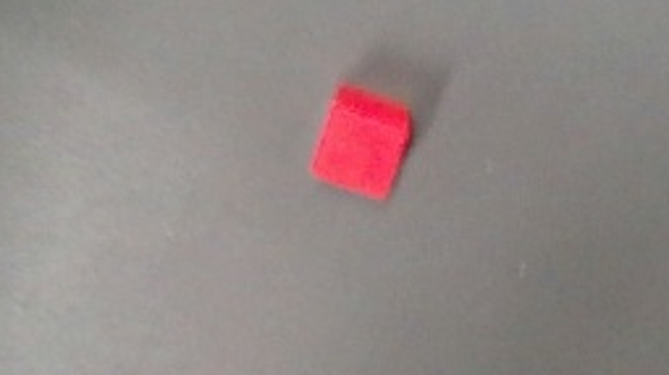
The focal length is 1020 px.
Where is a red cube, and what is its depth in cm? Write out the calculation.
Location: (371, 127)
Edges: (347, 190), (379, 95)
Size in the image = sqrt((379 - 347)^2 + (190 - 95)^2) = 100 px
True size ≈ 4.6 cm
Distance from the camera = focal length * true size / size in the image = 1020 * 4.6 / 100 = 46.9 cm
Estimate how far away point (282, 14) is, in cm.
46.9
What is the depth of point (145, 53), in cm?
47.7
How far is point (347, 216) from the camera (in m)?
0.51
